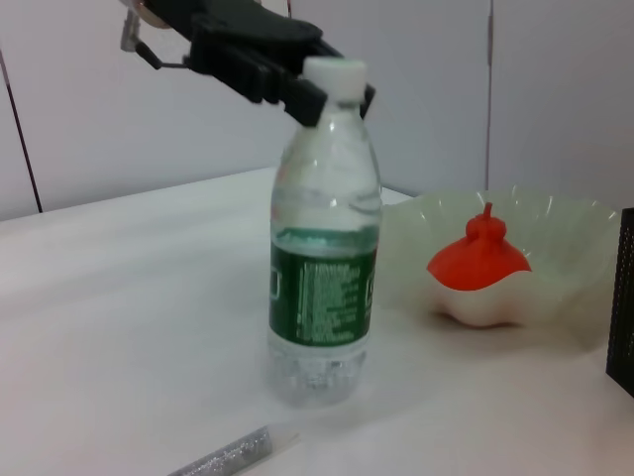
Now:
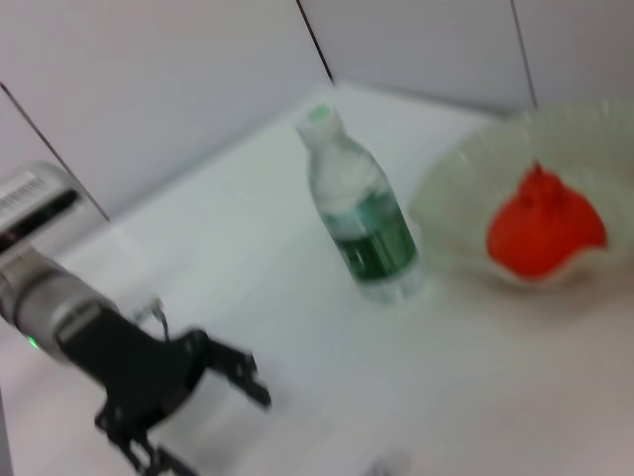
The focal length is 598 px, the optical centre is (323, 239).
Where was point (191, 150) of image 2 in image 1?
[151, 175]
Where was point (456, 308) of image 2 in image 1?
[381, 326]
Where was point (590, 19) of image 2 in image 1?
[554, 124]
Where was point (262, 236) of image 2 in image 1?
[199, 247]
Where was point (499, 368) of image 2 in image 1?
[413, 373]
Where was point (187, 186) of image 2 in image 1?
[135, 203]
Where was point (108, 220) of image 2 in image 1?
[40, 212]
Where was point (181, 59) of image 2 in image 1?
[175, 90]
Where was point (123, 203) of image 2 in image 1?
[63, 201]
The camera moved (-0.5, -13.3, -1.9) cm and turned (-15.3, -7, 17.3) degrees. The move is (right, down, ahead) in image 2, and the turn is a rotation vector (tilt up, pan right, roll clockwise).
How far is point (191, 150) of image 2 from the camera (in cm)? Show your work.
Match in image 1: (151, 175)
Lens distortion: small
Without the rotation = (151, 175) rotated by (15.3, 7, -17.3) degrees = (184, 58)
Shift in y = 58 − 150 = -92 px
Pixels from centre = 58 − 239 = -181 px
Depth = (focal length × move down − pixels from centre × move ahead) ÷ shift = (598 × (-13.3) − (-181) × (-1.9)) ÷ (-92) = (-7953.4 − 343.9) ÷ (-92) = -8297.3 ÷ (-92) = 90.2 cm
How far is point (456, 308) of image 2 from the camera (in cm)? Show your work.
Match in image 1: (381, 326)
Lens distortion: small
Without the rotation = (381, 326) rotated by (15.3, 7, -17.3) degrees = (455, 135)
Shift in y = 135 − 308 = -173 px
Pixels from centre = 135 − 239 = -104 px
Depth = (focal length × move down − pixels from centre × move ahead) ÷ shift = (598 × (-13.3) − (-104) × (-1.9)) ÷ (-173) = (-7953.4 − 197.6) ÷ (-173) = -8151 ÷ (-173) = 47.1 cm
